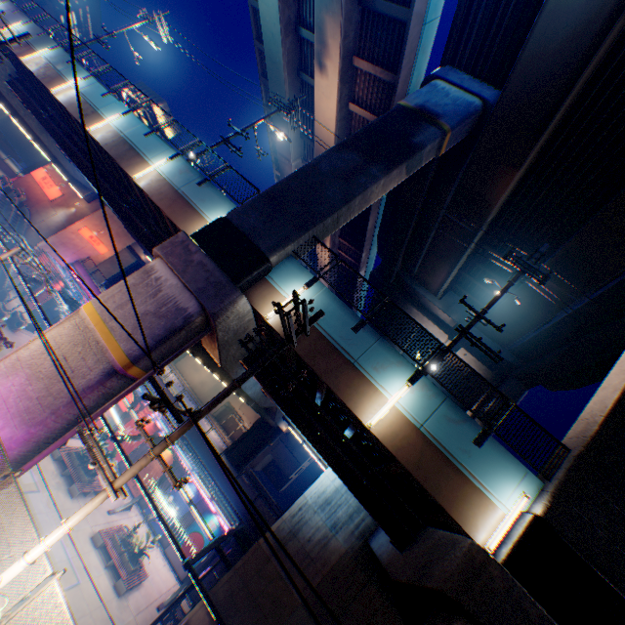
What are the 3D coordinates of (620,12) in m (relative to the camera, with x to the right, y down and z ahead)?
(10.33, -10.07, 10.48)

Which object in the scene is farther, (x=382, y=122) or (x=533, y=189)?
(x=533, y=189)

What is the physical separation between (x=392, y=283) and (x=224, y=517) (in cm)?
2300

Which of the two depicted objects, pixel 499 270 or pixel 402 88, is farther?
pixel 499 270

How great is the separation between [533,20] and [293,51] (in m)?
15.1

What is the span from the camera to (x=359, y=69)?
64.3 ft

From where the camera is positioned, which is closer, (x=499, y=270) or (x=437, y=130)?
(x=437, y=130)

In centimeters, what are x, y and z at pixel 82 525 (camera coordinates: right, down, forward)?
(-1474, 1368, 2003)

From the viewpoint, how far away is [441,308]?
26984 millimetres

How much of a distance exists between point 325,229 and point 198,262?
5273 mm

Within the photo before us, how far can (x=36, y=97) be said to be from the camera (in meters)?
24.4

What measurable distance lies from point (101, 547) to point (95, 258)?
33.1 metres

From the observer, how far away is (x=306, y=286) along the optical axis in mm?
11844

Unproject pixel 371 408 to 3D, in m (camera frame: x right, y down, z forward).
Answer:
(1.86, 3.03, 9.84)

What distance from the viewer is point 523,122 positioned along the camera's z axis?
14.5 metres

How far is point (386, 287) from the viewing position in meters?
30.1

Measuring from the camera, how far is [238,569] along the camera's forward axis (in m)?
15.1

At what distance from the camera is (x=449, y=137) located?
49.9 ft

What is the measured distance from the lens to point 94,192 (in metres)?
36.7

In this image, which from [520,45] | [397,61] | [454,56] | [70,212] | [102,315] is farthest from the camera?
[70,212]

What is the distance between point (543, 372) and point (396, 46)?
74.5ft

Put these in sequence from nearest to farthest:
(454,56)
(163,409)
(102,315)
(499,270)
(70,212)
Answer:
(163,409)
(102,315)
(454,56)
(499,270)
(70,212)

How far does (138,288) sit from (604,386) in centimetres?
1616
